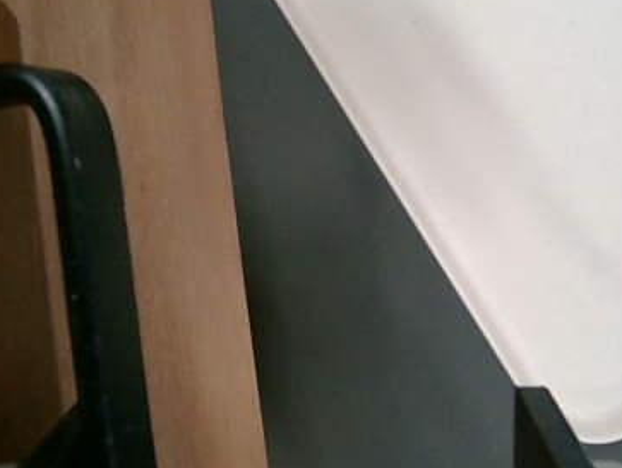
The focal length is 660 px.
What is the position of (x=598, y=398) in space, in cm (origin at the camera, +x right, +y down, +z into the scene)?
(15.4, 8.8, 35.3)

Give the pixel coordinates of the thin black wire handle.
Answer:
(81, 242)

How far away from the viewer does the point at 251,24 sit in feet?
1.352

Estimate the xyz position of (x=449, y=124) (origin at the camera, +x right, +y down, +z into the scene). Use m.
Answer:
(0.079, -0.062, 0.366)

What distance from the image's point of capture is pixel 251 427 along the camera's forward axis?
9.61 inches

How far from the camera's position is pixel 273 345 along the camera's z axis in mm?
439

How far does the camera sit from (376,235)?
397 mm

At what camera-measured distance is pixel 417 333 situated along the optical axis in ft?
1.294

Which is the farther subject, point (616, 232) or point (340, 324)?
point (340, 324)

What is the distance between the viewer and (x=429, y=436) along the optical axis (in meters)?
0.400

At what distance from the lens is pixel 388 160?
1.261 feet

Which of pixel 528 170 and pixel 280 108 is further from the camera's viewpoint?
pixel 280 108

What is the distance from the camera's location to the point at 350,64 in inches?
15.21

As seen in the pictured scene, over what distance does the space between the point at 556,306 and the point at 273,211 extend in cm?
18.0

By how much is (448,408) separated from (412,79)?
0.634 ft

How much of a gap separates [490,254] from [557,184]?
54mm

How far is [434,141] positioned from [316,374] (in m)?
0.166

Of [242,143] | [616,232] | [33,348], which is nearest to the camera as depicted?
[33,348]
